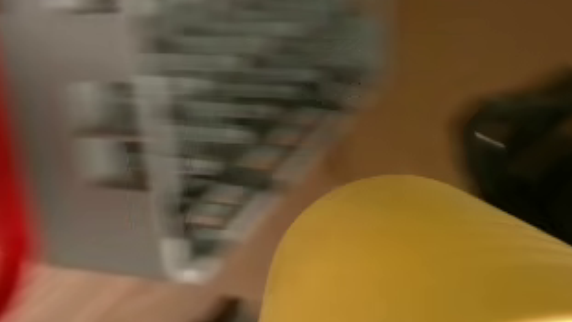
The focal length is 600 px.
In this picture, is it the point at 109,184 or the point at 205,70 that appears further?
the point at 205,70

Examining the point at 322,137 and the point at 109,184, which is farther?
the point at 322,137

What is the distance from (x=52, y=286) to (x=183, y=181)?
11.4 cm

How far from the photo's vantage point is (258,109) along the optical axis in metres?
0.532

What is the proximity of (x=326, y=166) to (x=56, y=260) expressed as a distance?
60.0cm

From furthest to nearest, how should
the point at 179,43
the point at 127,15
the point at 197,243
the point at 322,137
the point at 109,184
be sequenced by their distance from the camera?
the point at 322,137 → the point at 179,43 → the point at 197,243 → the point at 109,184 → the point at 127,15

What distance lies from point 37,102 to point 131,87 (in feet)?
0.207

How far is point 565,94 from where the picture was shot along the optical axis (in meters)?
0.263

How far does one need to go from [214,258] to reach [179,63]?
15.4cm

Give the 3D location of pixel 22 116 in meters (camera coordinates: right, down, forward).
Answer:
(-0.149, -0.025, 0.330)

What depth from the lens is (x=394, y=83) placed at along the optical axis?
2.891 ft

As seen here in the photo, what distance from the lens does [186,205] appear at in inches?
17.03

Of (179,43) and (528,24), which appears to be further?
(528,24)

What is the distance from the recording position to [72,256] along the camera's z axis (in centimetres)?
36.6

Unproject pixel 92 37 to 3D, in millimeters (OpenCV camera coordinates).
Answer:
(-96, -61, 295)

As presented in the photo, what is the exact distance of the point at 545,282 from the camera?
70 mm

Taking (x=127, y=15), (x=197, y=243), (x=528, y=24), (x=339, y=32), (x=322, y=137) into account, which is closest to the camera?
(x=127, y=15)

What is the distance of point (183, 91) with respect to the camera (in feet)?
1.464

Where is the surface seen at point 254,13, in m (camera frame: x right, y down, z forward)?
(-0.029, -0.129, 0.538)

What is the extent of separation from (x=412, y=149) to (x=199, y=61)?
1.661 feet

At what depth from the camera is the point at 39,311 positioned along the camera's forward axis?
1.230 feet

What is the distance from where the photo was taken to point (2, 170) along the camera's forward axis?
332 millimetres

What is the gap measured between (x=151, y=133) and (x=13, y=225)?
0.356 ft
